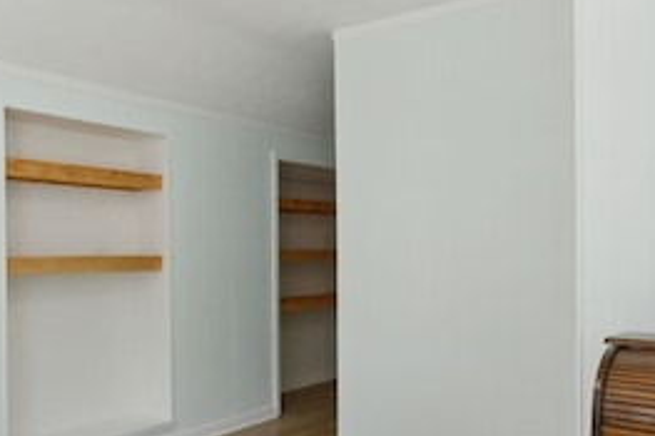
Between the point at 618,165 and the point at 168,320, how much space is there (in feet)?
9.34

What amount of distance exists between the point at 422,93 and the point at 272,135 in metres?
1.70

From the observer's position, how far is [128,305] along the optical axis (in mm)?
4367

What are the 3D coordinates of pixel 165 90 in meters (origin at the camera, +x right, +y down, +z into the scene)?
(-1.04, -0.78, 4.11)

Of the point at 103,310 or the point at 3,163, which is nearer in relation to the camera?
the point at 3,163

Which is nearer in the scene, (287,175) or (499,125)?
(499,125)

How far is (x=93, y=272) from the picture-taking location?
154 inches

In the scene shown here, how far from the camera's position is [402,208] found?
3.75 meters

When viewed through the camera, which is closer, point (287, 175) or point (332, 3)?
point (332, 3)

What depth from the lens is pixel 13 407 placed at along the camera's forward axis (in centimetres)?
367

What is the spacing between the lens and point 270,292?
503 centimetres

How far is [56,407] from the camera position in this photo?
3918 mm

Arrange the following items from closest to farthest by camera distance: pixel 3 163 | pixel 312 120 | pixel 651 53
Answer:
pixel 651 53 < pixel 3 163 < pixel 312 120

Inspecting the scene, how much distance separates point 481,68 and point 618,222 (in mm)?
1439

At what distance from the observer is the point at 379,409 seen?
3782 mm

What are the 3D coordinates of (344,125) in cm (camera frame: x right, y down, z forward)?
(7, -52, 397)

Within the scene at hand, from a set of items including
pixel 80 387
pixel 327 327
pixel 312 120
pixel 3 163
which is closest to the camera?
pixel 3 163

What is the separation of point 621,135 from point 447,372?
5.50 feet

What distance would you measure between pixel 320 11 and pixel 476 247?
4.94ft

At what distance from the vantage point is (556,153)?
333 centimetres

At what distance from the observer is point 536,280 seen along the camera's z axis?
335cm

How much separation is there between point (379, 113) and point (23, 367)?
2.57 meters

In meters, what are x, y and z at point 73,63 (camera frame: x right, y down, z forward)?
(-1.40, -0.83, 3.51)
